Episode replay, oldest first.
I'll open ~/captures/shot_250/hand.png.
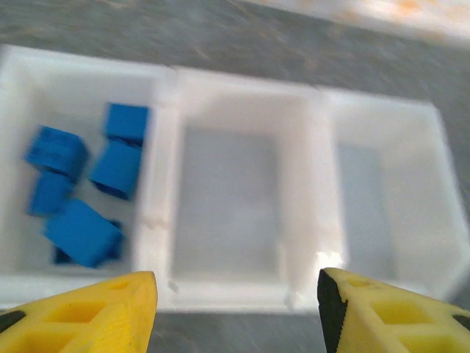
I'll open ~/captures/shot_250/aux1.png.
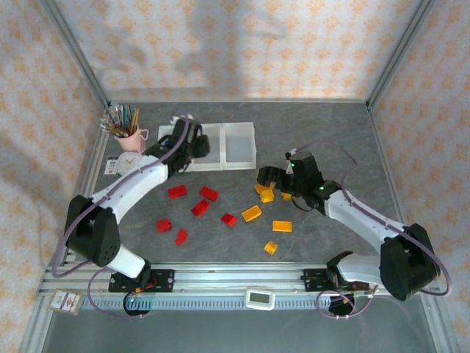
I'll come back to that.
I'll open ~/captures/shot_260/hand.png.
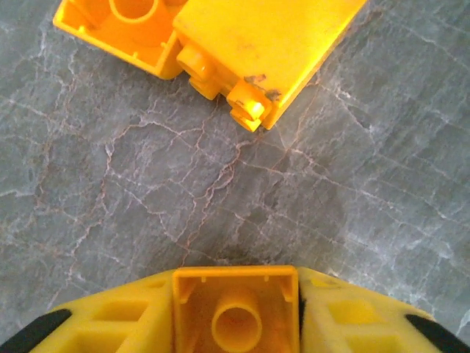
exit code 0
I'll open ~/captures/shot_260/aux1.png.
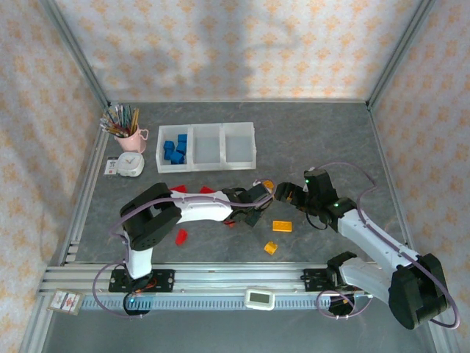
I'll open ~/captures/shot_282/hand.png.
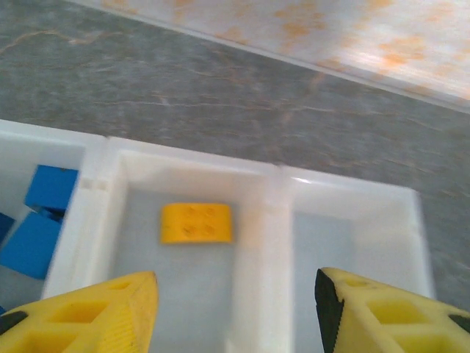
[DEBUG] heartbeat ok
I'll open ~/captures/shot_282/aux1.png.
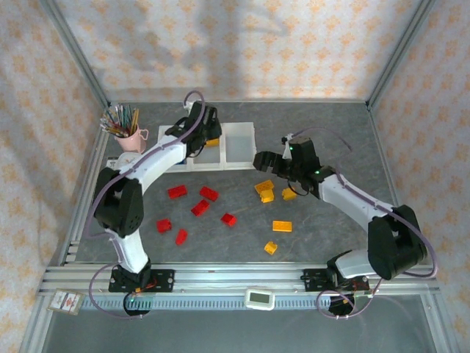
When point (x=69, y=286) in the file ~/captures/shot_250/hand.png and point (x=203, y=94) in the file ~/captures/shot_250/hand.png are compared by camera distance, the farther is point (x=203, y=94) in the file ~/captures/shot_250/hand.png.
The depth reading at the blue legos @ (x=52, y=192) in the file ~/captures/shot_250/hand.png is 22.2 centimeters.
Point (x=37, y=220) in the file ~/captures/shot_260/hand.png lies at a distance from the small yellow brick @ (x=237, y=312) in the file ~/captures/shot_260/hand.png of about 7.5 centimeters.
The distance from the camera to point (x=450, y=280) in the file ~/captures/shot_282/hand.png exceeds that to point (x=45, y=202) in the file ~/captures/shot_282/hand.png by 9.5 centimeters.
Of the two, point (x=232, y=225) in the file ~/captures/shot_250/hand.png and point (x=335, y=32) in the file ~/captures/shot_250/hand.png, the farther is point (x=335, y=32) in the file ~/captures/shot_250/hand.png.
